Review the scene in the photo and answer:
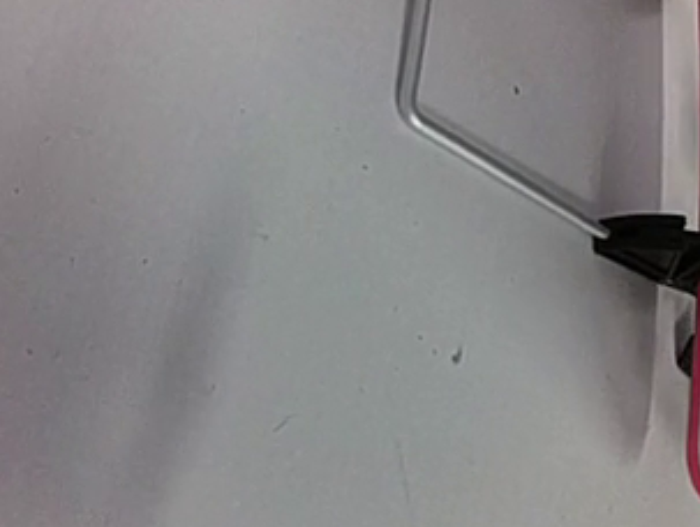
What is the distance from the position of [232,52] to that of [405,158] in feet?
0.198

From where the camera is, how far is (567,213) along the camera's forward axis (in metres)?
0.266

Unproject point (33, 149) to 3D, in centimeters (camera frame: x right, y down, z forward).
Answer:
(-6.8, -2.5, 15.9)

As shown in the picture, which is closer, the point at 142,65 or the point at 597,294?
the point at 142,65

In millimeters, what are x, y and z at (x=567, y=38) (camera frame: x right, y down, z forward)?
(82, -87, 286)

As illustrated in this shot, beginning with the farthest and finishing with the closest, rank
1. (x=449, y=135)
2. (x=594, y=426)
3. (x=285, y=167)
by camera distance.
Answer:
(x=594, y=426) → (x=449, y=135) → (x=285, y=167)

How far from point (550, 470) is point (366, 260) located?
98 millimetres

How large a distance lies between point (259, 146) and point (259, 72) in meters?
0.020

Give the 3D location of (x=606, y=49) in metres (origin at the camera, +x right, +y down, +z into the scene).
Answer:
(0.104, -0.089, 0.303)

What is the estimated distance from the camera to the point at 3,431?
0.482 feet

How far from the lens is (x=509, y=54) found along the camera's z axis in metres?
0.262

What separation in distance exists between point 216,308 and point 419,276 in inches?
2.56

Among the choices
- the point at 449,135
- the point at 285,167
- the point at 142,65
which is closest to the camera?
the point at 142,65

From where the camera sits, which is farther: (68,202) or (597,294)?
(597,294)

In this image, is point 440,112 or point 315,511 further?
point 440,112

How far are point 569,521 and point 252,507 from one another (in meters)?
0.123

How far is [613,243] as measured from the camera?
0.277 metres

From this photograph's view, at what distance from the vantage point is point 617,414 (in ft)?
0.895

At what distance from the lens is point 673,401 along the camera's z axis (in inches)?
11.78

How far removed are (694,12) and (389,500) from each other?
303 mm

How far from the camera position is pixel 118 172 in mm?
171

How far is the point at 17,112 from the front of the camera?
0.518ft

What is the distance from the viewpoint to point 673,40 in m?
0.344
